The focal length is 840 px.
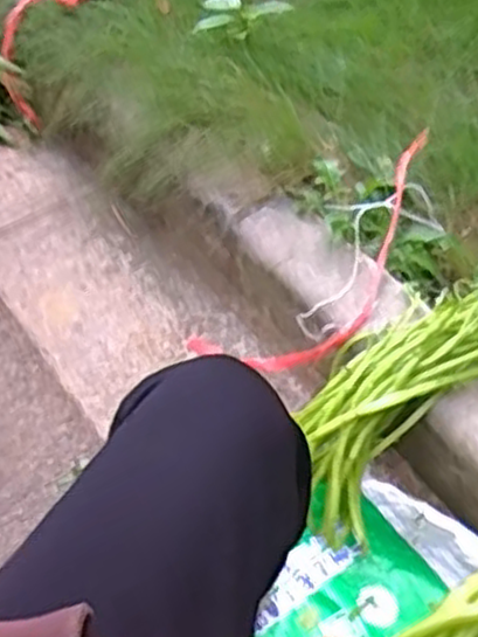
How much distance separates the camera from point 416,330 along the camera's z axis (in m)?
0.889

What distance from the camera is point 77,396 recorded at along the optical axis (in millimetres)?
1026

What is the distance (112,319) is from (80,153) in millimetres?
315

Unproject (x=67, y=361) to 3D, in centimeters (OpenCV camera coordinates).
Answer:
(-21.4, 5.3, 104.8)

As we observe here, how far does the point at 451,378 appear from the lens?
87.2cm

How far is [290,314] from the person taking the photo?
1037 mm

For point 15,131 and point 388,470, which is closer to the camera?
point 388,470

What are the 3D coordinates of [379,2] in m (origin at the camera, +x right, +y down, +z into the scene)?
(0.226, -0.508, 1.337)

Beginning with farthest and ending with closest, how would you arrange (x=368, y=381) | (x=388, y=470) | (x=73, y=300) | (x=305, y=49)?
(x=305, y=49)
(x=73, y=300)
(x=388, y=470)
(x=368, y=381)

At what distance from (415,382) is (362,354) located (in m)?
0.070

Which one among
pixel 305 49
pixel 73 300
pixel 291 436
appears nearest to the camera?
pixel 291 436

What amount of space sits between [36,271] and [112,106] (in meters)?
0.256

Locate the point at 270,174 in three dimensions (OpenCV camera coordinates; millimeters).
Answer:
(40, -185, 1077)

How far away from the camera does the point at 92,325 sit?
1067 mm

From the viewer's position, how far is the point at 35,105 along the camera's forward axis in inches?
51.14

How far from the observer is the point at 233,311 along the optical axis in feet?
3.651

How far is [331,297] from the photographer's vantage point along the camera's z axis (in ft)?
3.207

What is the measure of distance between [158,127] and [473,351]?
49.5 centimetres

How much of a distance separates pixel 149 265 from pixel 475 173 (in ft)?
1.495

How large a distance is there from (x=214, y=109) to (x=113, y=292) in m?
0.283

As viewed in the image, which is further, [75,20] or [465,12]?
[465,12]

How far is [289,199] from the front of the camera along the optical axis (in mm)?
1066
